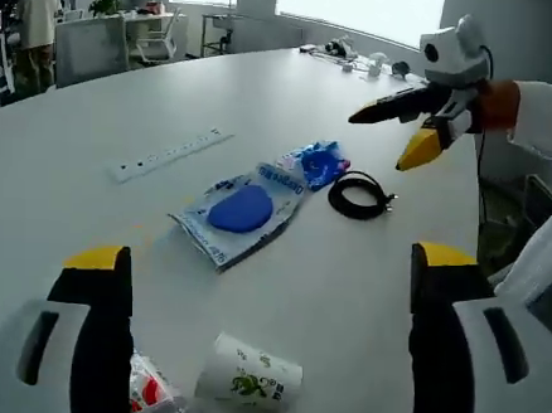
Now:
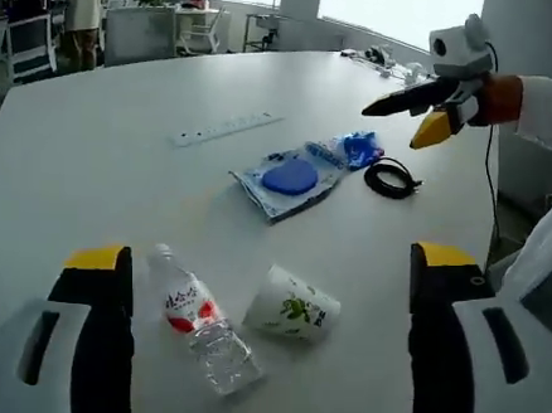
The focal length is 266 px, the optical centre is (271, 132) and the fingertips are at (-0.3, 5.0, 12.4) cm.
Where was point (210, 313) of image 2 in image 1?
[155, 392]
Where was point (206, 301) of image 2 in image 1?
[149, 380]
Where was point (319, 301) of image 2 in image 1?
[275, 374]
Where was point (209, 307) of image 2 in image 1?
[154, 386]
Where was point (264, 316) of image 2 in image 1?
[214, 392]
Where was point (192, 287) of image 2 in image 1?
[131, 365]
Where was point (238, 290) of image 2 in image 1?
[185, 359]
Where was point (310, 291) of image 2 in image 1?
[264, 363]
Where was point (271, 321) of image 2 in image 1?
[223, 397]
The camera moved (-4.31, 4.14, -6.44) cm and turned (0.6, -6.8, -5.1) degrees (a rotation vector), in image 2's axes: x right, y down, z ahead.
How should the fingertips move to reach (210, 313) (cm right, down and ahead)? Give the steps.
Same point in image 1: (155, 392)
Lens distortion: too large to triangulate
Estimated depth ≈ 18.9 cm
Right of the camera ≈ -5.4 cm
Down from the camera ≈ 15.8 cm
Offset = (right, down, depth) - fingertips = (-5.4, 15.8, 18.9) - (-0.3, 5.0, 12.4) = (-5.1, 10.8, 6.5) cm
Would closing now pinch that exact spot? no
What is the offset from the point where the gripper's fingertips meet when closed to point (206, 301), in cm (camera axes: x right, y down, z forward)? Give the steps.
Same point in image 1: (149, 380)
Lens distortion: too large to triangulate
Estimated depth ≈ 19.9 cm
Right of the camera ≈ -5.9 cm
Down from the camera ≈ 15.2 cm
Offset = (right, down, depth) - fingertips = (-5.9, 15.2, 19.9) - (-0.3, 5.0, 12.4) = (-5.6, 10.2, 7.5) cm
Would closing now pinch that exact spot? no
